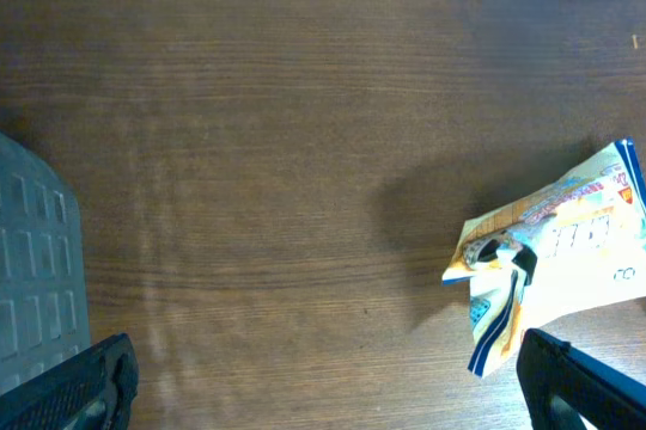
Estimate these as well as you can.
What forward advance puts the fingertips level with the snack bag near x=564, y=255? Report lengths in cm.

18.4

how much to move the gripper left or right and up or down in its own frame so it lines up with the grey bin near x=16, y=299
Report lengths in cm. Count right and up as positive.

(-17.5, -6.4)

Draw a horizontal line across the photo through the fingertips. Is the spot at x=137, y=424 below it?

yes

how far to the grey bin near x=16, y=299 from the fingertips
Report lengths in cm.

21.2

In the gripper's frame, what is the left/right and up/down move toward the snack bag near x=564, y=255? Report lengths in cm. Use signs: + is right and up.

(18.1, -8.6)

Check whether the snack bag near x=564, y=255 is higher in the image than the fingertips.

yes

